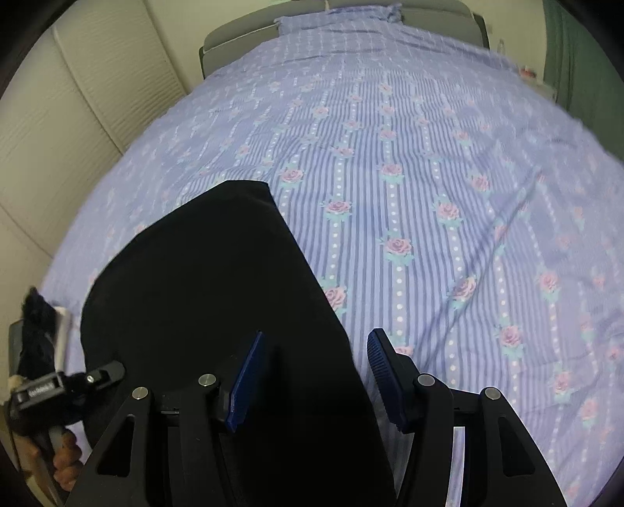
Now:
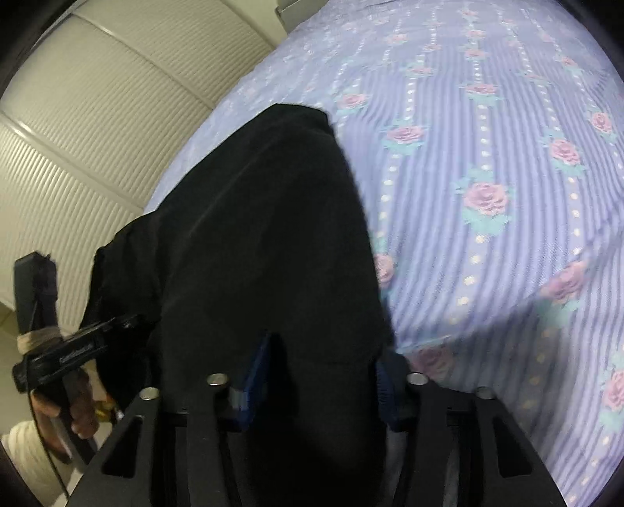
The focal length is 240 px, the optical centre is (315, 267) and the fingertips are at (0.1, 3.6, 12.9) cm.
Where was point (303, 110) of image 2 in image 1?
[249, 183]
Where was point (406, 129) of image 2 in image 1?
[339, 203]
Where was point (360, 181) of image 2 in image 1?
[312, 244]
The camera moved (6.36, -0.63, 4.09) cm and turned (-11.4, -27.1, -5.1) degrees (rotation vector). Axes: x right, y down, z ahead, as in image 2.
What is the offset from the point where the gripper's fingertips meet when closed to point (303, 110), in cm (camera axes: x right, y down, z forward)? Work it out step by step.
In image 1: (249, 183)
Lens distortion: large, but it has little effect on this depth
With the camera's turn undone = (249, 183) rotated by (11.4, 27.1, 5.1) degrees = (375, 124)
Disparity in x = 375 − 303 = 72 px
Pixels from centre = 375 − 315 = 60 px
Depth = (focal length × move right − pixels from centre × move ahead) ÷ disparity = (240 × 6.36 − 60 × 4.09) ÷ 72 = (1526.4 − 245.4) ÷ 72 = 1281 ÷ 72 = 17.8 cm
Right of the camera ≈ -1.1 cm
Down from the camera ≈ -13.9 cm
Offset = (right, down, depth) − fingertips = (-1.1, -13.9, 17.8) − (0.1, 3.6, 12.9) = (-1.2, -17.5, 4.9) cm
Between the fingers? no
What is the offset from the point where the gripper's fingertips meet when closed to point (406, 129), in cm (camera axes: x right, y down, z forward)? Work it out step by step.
In image 1: (339, 203)
Lens distortion: too large to triangulate
Depth by eye ≈ 12.1 cm
Right of the camera ≈ 5.5 cm
Down from the camera ≈ -8.4 cm
Offset = (right, down, depth) − fingertips = (5.5, -8.4, 12.1) − (0.1, 3.6, 12.9) = (5.4, -12.0, -0.8) cm
Between the fingers? no
